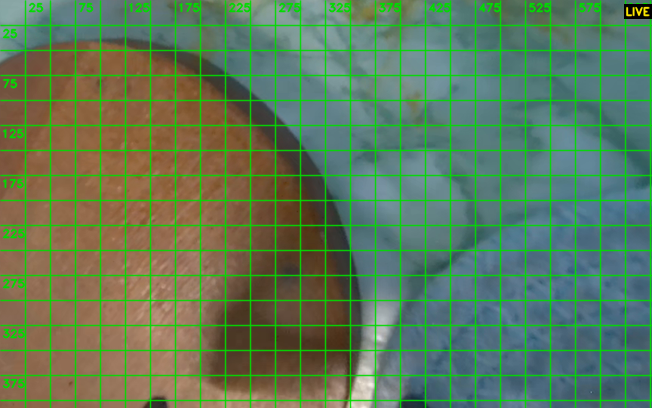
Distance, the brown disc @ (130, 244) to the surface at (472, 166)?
They're about 6.8 cm apart.
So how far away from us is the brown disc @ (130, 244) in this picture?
10.2 cm from the camera.
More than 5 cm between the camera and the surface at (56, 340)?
yes
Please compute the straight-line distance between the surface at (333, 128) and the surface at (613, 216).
Roughly 4.7 cm.
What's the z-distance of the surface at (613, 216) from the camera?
Estimated at 8.8 cm.
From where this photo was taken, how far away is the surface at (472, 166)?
Looks like 9.1 cm.
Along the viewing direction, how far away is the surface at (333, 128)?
It's 9.5 cm away.
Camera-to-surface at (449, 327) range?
Roughly 9.7 cm from the viewpoint.
